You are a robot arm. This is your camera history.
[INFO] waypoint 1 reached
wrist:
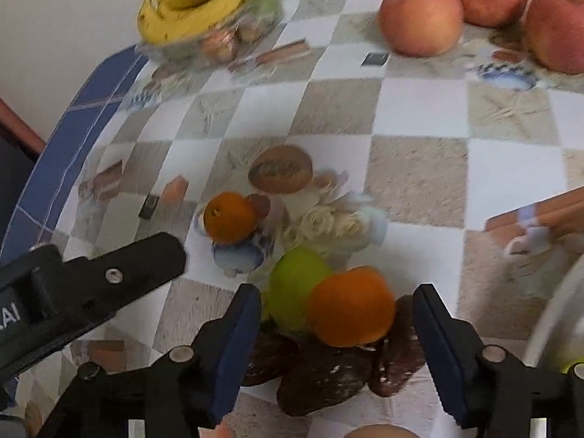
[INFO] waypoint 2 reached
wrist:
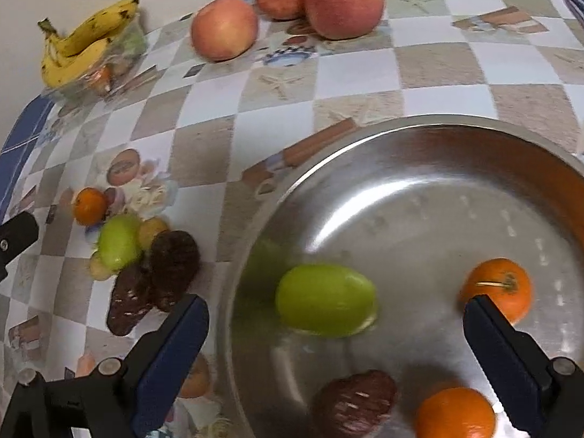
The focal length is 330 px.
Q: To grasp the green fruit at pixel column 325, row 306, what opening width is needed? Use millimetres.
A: 52
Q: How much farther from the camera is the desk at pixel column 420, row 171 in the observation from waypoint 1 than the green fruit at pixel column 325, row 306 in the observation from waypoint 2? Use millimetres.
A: 56
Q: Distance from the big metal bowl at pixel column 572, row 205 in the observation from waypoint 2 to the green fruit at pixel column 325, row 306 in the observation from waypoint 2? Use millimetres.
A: 153
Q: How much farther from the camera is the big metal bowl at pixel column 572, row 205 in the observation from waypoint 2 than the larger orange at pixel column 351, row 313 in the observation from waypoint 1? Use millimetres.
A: 28
